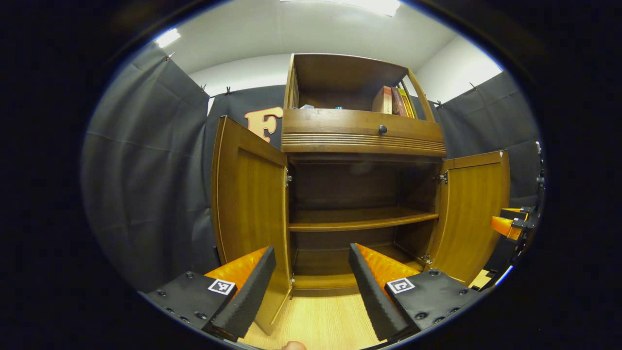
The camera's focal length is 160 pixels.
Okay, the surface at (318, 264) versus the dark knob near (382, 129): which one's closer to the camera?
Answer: The dark knob near (382, 129), I think.
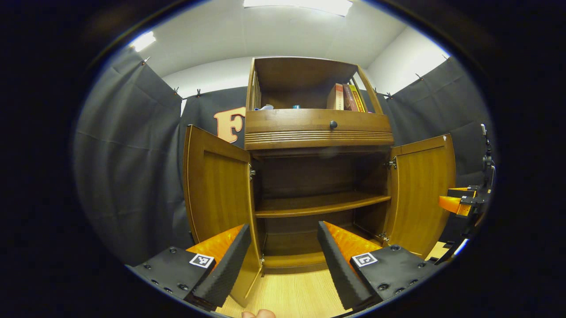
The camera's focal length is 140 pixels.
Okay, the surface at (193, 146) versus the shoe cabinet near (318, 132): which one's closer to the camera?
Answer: The surface at (193, 146), I think.
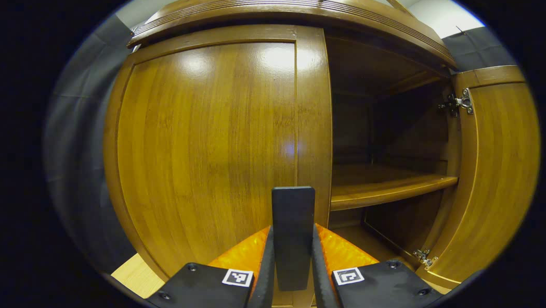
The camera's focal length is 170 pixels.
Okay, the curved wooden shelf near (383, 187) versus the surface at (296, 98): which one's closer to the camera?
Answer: The surface at (296, 98), I think.
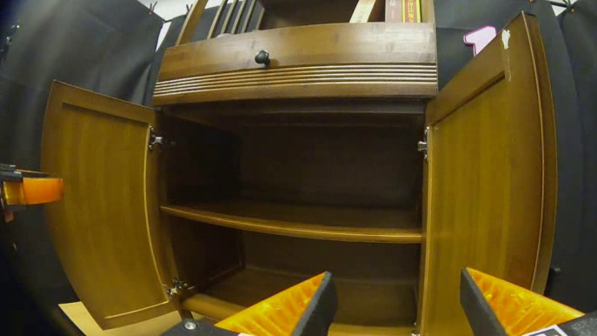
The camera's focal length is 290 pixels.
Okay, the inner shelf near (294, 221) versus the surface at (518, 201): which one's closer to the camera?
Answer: The surface at (518, 201), I think.
